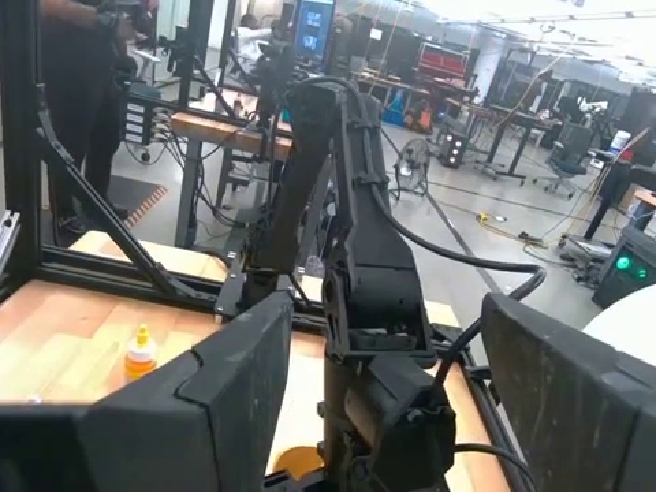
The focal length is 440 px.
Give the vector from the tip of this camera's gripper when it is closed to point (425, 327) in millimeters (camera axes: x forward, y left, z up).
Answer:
(242, -66, -47)

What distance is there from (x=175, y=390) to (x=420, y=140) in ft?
17.437

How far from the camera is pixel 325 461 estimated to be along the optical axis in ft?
1.274

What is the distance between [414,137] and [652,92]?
231.7 cm

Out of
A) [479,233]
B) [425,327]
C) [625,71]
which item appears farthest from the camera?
[625,71]

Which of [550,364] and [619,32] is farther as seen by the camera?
[619,32]

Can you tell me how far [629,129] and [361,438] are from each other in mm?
4721

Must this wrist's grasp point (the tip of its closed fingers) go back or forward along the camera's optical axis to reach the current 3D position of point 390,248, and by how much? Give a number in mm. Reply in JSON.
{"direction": "forward", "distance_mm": 258}

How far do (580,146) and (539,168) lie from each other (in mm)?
551

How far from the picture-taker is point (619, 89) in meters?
4.534

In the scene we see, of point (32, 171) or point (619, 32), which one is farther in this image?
point (619, 32)

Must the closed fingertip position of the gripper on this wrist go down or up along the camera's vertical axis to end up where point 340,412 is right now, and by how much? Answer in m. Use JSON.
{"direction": "down", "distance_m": 0.115}

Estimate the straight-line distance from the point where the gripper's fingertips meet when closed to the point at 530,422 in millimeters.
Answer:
41

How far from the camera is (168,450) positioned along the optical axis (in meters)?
0.049

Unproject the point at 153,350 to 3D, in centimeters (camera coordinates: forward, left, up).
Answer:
(49.8, 19.5, -11.7)

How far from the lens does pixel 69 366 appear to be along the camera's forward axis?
0.560 metres

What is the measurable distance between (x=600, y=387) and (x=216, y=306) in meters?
0.686

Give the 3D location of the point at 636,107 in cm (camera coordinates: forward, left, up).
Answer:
(396.1, -283.2, 127.3)

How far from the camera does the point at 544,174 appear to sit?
16.995ft

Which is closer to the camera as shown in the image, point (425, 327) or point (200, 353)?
point (200, 353)

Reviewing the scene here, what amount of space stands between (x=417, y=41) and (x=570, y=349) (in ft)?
17.413

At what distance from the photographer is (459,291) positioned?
10.131 feet

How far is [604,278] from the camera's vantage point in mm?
3582

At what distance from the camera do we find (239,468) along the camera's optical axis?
2.81 inches

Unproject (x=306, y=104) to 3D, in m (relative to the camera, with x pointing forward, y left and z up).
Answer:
(0.479, 0.023, 0.153)

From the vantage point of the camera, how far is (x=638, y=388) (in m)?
0.060

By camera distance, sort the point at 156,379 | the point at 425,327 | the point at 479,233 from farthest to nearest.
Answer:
the point at 479,233 → the point at 425,327 → the point at 156,379
